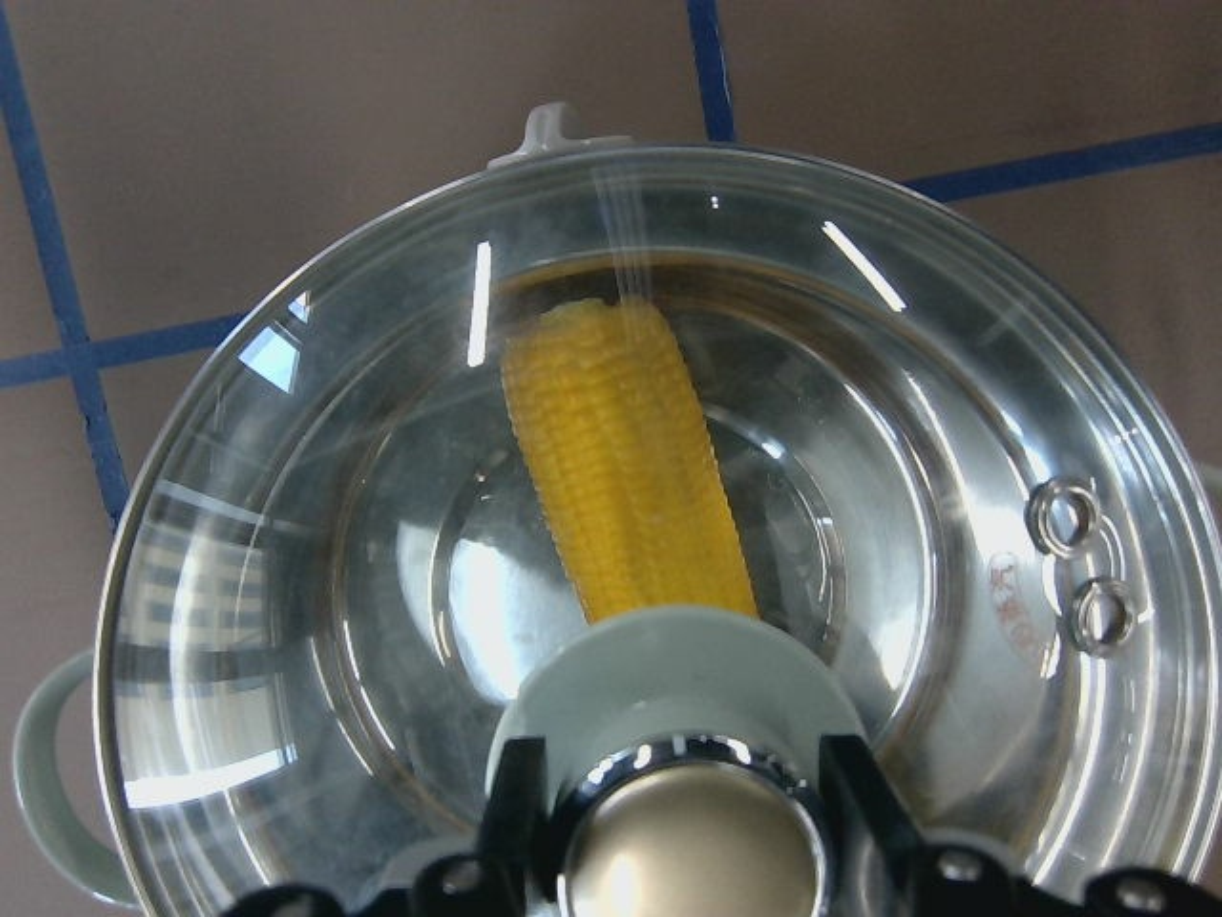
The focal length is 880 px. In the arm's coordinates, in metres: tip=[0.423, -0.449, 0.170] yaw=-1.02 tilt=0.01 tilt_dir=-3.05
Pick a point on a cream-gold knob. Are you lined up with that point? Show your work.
Cream-gold knob: at (695, 841)
Going straight down, the gripper lands at: (682, 784)
Error right in the image ≈ 0.000 m
Error up in the image ≈ 0.004 m
Image right, in the arm's axes = (cos(yaw), sin(yaw)) = (cos(-1.02), sin(-1.02)) = (0.523, -0.852)
Image up, in the arm's axes = (-sin(yaw), cos(yaw)) = (0.852, 0.523)
Move = error right · image right + error up · image up = 0.000 · (0.523, -0.852) + 0.004 · (0.852, 0.523) = (0.003, 0.002) m
Target = tip + move = (0.423, -0.449) + (0.003, 0.002) = (0.426, -0.447) m
Length of the move = √(0.003² + 0.002²) = 0.004 m
Lined up (within 0.02 m)? 0.004 < 0.02, so yes
